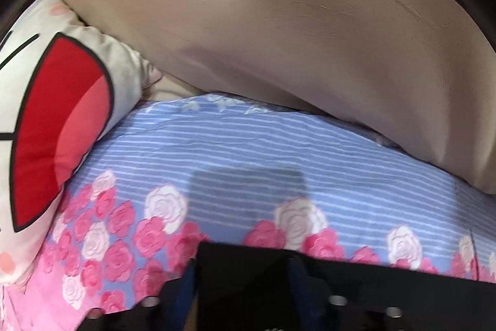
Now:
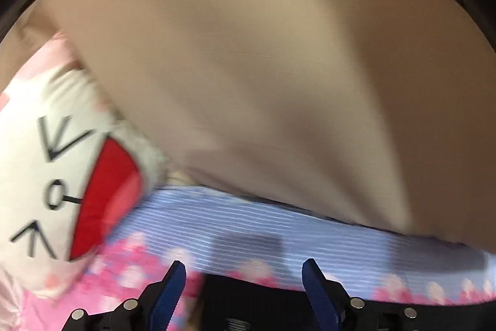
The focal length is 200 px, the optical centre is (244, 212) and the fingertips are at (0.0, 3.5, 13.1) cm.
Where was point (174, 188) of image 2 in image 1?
[162, 103]
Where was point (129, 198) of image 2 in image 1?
[93, 122]
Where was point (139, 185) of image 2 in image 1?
[108, 102]
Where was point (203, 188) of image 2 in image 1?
[206, 97]
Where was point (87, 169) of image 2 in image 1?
[24, 85]
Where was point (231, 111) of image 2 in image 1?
out of view
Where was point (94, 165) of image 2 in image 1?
[32, 75]
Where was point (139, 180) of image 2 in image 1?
[109, 94]
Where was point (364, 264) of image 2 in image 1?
[435, 220]
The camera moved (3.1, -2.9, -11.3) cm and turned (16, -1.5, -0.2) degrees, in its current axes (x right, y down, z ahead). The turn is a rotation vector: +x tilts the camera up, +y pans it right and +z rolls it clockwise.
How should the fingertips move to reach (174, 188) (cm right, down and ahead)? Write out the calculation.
In image 1: (162, 103)
Lens distortion: too large to triangulate
Depth by eye ≈ 33.8 cm
Right of the camera ≈ -12.4 cm
Down from the camera ≈ -4.2 cm
Offset = (right, down, depth) - fingertips = (-12.4, -4.2, 33.8) - (0.0, 3.5, 13.1) = (-12.4, -7.7, 20.7) cm
Between the fingers? no
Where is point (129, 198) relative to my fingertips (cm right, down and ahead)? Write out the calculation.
In image 1: (93, 122)
Lens distortion: too large to triangulate
Depth by eye ≈ 29.6 cm
Right of the camera ≈ -19.3 cm
Down from the camera ≈ -2.3 cm
Offset = (right, down, depth) - fingertips = (-19.3, -2.3, 29.6) - (0.0, 3.5, 13.1) = (-19.3, -5.8, 16.5) cm
Between the fingers? no
